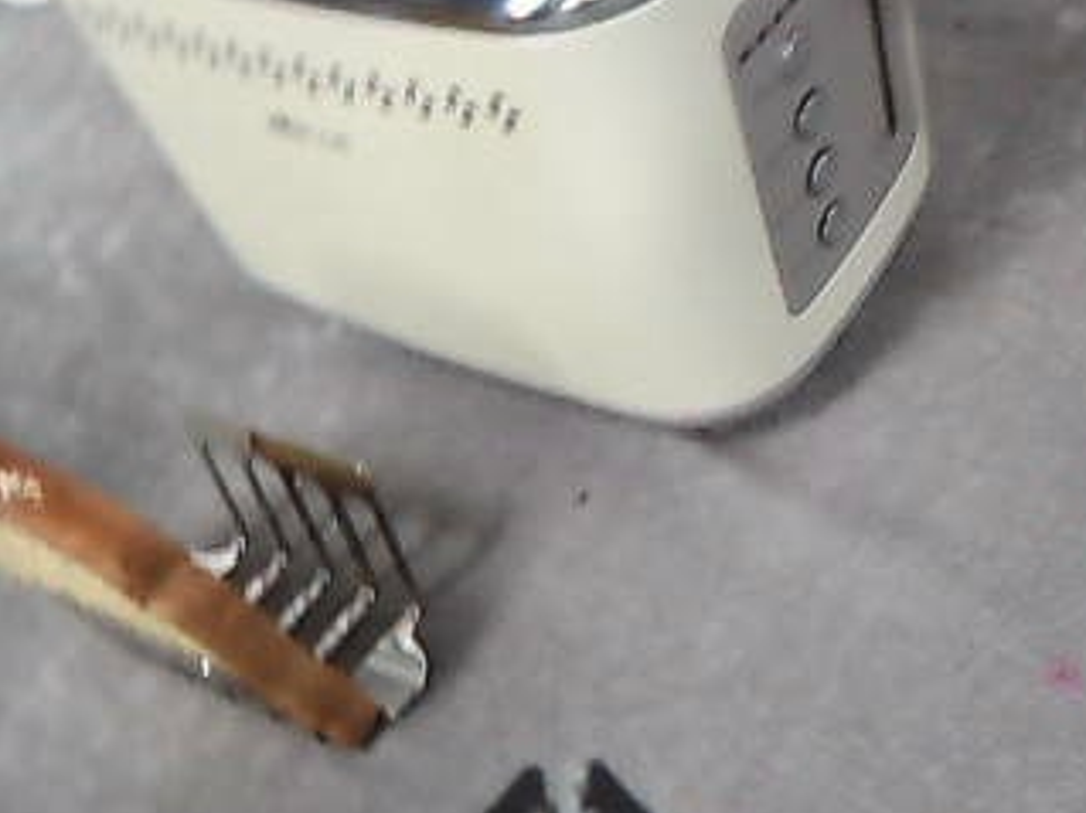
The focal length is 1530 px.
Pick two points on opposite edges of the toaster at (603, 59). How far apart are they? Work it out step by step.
Physical size ≈ 24.8 cm
Endpoints: (100, 59), (914, 59)
Size in pixels = 914 - 100 = 814 px
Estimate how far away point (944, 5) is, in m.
0.58
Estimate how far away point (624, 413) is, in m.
0.49
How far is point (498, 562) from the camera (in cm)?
48.9
